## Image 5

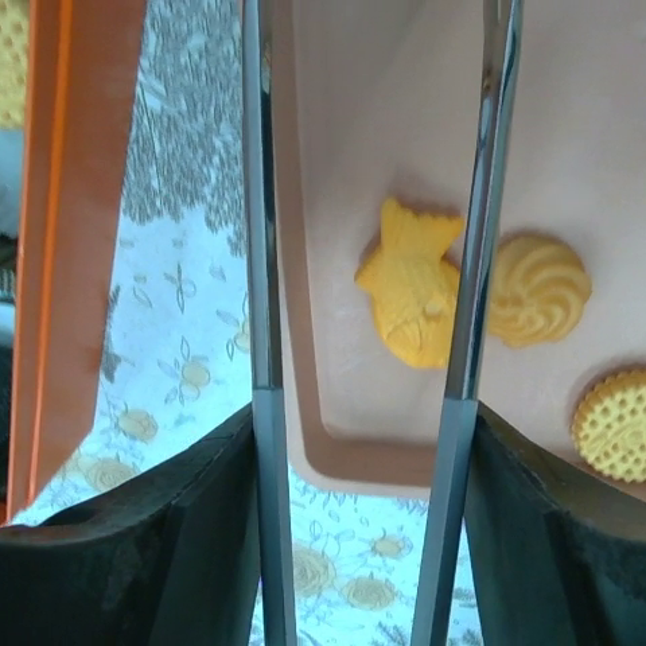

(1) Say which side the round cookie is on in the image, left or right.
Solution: right
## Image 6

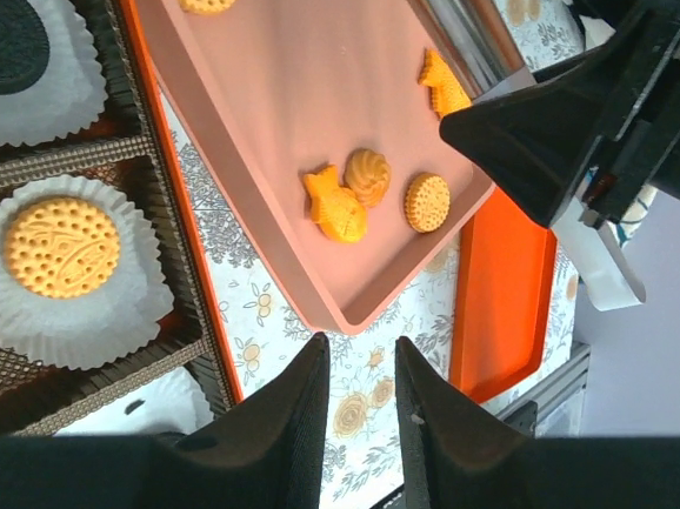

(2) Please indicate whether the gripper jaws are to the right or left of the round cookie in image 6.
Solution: right
